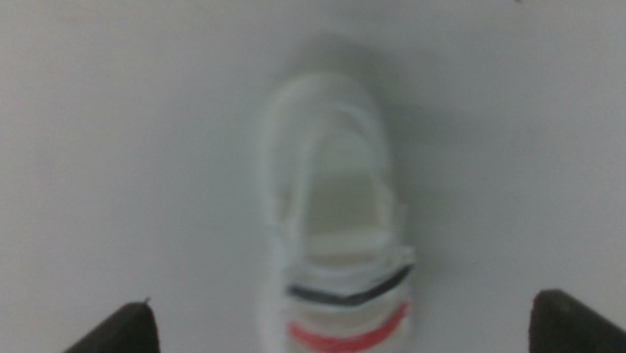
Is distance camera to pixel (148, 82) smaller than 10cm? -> no
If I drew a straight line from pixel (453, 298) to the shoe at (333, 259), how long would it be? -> 6.4cm
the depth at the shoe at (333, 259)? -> 20.6cm
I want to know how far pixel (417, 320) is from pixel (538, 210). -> 6.5cm
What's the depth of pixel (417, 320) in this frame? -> 24.1cm
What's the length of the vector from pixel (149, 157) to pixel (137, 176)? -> 0.8cm
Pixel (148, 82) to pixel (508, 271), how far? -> 15.5cm
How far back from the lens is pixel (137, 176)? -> 21.4cm
